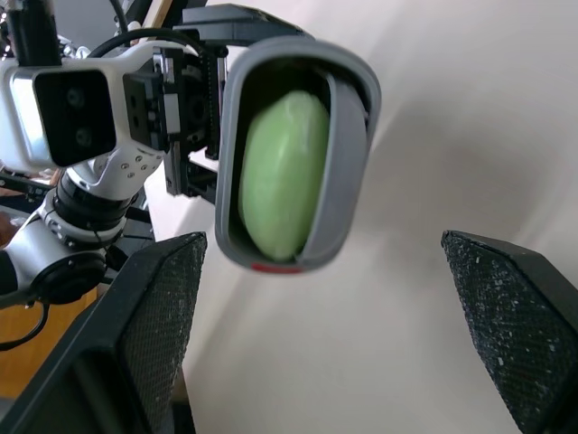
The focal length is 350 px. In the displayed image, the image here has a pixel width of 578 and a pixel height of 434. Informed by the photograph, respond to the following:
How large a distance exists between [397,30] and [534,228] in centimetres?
14.4

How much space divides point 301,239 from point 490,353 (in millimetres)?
51

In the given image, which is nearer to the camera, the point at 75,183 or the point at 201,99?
the point at 201,99

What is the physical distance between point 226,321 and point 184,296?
18.5 centimetres

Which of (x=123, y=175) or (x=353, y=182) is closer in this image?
(x=353, y=182)

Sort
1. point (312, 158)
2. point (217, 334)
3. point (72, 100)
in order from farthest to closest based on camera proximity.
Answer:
point (217, 334) → point (72, 100) → point (312, 158)

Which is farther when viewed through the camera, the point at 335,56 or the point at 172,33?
the point at 172,33

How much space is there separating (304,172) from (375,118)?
30mm

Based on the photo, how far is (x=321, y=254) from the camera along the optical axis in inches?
3.74

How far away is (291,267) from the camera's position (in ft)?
0.324

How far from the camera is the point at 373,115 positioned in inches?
3.88

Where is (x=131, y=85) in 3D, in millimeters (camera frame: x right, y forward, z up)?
(-74, 164, 62)

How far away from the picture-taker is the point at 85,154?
0.161m

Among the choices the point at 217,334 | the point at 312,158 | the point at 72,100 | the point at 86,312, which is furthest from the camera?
the point at 217,334

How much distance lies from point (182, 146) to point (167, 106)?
0.072ft

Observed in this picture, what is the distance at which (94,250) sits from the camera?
335mm

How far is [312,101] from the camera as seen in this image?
0.290 feet

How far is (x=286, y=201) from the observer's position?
0.088 metres

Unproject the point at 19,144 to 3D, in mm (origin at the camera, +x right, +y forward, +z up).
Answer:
(-118, 153, 32)

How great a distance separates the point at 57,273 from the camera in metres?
0.322

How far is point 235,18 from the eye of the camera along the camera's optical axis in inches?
5.67

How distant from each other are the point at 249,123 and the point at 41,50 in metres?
0.110

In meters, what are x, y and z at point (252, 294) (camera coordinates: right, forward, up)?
(-0.025, 0.242, -0.052)
